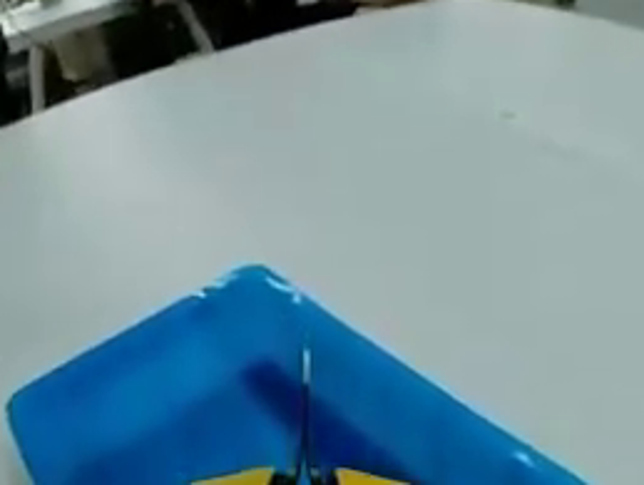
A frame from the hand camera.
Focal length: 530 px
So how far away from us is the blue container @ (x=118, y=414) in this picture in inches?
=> 7.8 inches
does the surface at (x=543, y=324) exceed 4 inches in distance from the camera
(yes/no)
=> yes
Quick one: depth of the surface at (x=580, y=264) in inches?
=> 11.2 inches
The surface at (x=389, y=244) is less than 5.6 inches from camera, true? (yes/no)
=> no
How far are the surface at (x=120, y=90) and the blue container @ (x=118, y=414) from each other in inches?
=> 22.3 inches
